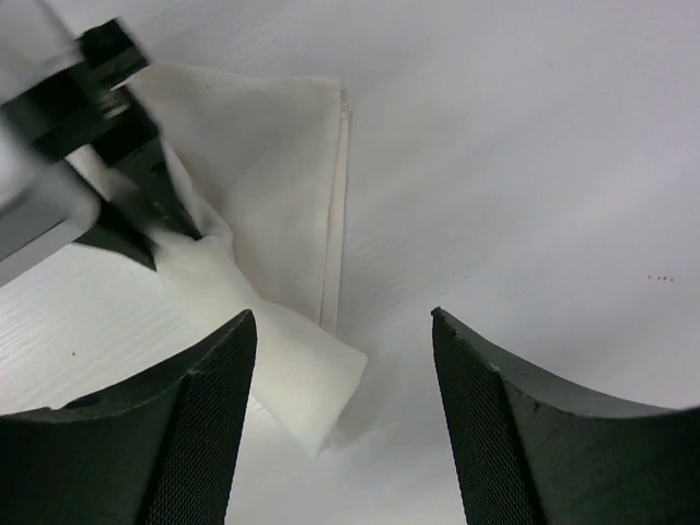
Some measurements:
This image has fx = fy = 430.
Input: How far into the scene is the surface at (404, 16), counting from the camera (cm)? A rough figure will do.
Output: Around 25 cm.
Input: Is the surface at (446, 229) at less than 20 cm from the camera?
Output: No.
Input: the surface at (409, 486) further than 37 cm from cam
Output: No.
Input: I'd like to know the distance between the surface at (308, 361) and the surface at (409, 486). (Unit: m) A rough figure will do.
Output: About 0.10 m, straight-line.
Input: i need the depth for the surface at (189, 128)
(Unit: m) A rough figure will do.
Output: It's 0.26 m away.
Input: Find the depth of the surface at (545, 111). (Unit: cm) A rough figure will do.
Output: Around 25 cm.
